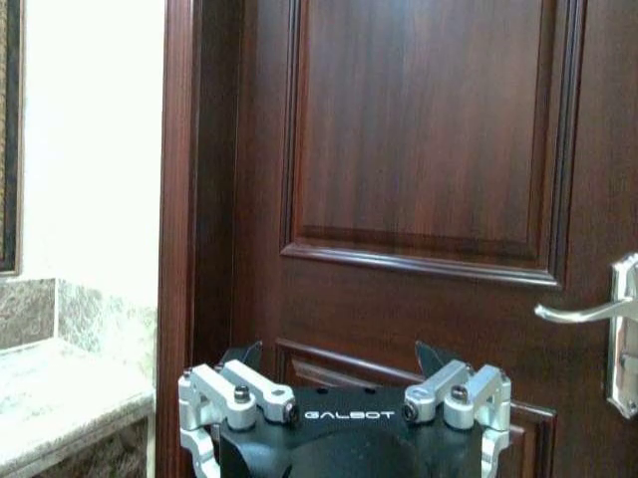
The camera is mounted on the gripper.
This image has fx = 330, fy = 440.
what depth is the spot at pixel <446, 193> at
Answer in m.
About 0.485 m from the camera.
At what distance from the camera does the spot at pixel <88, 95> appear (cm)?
Its depth is about 75.5 cm.
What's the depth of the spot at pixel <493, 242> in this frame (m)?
I'd say 0.455 m.
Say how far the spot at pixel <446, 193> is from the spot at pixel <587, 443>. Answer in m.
roughly 0.297 m
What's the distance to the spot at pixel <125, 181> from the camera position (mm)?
Depth: 685 mm.
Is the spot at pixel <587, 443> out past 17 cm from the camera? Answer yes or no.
Yes
